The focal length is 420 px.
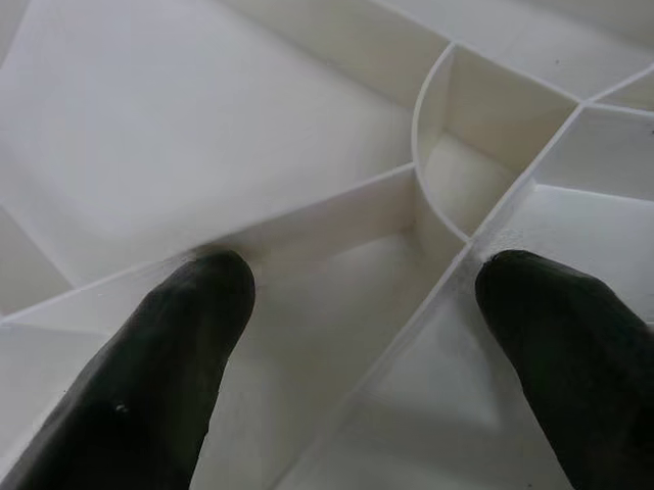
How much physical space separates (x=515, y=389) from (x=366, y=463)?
0.120 feet

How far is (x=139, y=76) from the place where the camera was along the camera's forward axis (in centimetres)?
15.7

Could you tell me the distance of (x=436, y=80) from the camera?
10.4 centimetres

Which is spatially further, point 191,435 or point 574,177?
point 574,177

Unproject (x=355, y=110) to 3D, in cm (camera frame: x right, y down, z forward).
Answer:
(0.8, -4.3, 13.2)

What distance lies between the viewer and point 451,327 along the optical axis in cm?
10.0

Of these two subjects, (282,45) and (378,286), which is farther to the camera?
(282,45)

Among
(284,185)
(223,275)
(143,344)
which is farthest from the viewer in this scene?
(284,185)

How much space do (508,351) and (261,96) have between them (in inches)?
4.43

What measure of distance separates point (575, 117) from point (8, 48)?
0.699 ft

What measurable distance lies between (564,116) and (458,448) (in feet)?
0.253

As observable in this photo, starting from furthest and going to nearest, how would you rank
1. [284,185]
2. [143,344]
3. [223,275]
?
[284,185] → [223,275] → [143,344]

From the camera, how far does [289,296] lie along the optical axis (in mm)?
112

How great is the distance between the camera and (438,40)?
10.2 cm

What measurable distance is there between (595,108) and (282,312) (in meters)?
0.086

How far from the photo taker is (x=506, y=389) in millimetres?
91

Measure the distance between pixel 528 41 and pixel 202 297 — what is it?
12.1cm

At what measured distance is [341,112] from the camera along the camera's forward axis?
133mm

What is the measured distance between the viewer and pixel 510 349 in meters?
0.082

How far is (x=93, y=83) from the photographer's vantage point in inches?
6.32

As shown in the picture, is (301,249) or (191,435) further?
(301,249)

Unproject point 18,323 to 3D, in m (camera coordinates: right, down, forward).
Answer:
(-0.082, 0.020, 0.108)

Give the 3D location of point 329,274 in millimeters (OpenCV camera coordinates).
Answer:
(0, 8, 111)
